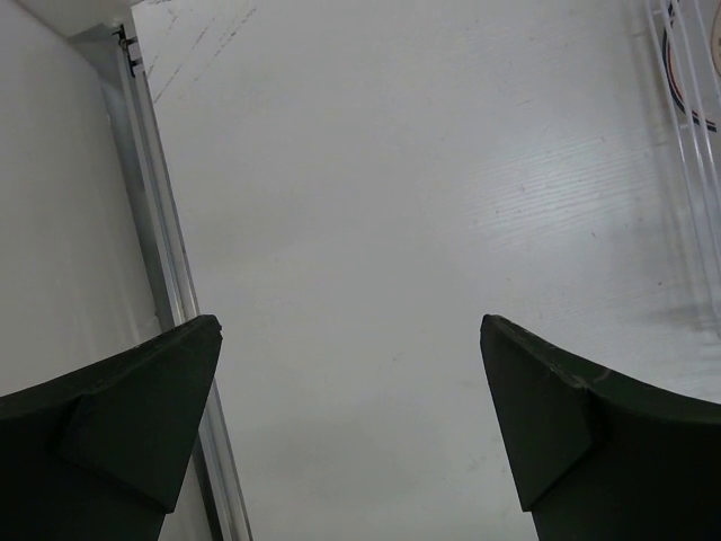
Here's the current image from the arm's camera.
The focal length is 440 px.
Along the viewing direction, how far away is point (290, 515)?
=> 458 mm
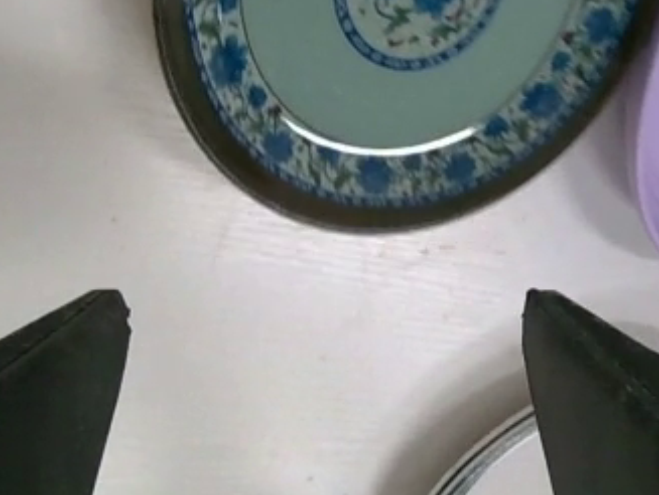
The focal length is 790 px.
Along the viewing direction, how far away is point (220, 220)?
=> 249 mm
